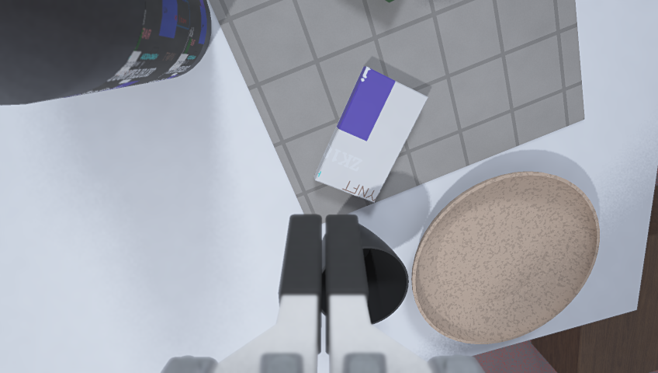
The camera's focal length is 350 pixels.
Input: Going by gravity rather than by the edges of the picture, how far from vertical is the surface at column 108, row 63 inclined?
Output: around 0 degrees
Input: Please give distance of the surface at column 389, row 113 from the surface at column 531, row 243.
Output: around 6.8 inches
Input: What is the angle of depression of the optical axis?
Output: around 69 degrees
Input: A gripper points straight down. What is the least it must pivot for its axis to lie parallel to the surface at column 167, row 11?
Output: around 0 degrees
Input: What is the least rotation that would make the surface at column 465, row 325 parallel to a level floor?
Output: around 33 degrees
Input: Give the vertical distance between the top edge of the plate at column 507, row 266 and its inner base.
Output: around 0.7 inches
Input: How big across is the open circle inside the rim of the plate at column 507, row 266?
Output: around 5.9 inches
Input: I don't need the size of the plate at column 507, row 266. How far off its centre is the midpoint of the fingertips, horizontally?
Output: around 7.5 inches
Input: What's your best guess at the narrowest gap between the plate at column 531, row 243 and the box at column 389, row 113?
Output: around 1.8 inches
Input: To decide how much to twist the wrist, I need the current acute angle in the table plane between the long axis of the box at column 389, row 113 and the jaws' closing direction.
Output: around 66 degrees
